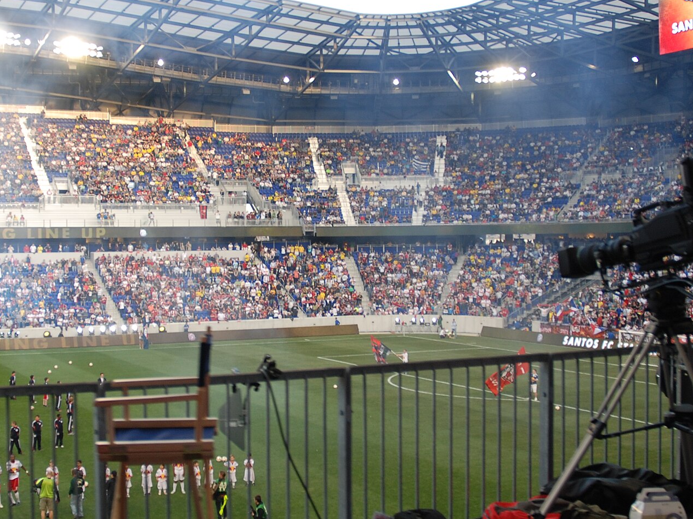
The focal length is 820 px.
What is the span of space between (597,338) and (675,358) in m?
26.4

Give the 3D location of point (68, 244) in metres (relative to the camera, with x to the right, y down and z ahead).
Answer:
(-13.99, -0.73, 40.03)

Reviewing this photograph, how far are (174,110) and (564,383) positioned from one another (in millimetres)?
46971

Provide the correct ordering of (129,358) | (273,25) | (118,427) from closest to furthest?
(118,427) → (129,358) → (273,25)

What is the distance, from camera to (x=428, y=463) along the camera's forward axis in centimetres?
1538

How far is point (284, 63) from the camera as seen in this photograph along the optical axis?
160 feet

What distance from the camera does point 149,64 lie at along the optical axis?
46100 millimetres

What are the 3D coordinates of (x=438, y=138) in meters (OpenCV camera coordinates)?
(5.77, -7.79, 53.73)

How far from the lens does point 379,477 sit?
14650mm

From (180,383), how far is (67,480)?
1210 cm

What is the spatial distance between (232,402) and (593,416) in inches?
81.1

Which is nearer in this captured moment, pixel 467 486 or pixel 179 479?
pixel 467 486

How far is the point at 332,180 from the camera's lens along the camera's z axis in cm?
5062

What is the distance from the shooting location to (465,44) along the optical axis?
159ft

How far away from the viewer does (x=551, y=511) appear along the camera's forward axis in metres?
4.87

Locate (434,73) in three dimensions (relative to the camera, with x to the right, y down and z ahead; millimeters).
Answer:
(5484, -11880, 53151)

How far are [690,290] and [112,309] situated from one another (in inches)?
1364

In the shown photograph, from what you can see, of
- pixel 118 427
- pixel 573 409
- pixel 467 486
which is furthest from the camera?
pixel 573 409

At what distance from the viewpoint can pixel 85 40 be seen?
1652 inches

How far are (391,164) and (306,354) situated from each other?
22958 millimetres

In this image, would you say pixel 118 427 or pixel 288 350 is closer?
pixel 118 427

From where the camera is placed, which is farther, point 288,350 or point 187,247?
point 187,247

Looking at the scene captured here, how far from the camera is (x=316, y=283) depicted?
1719 inches
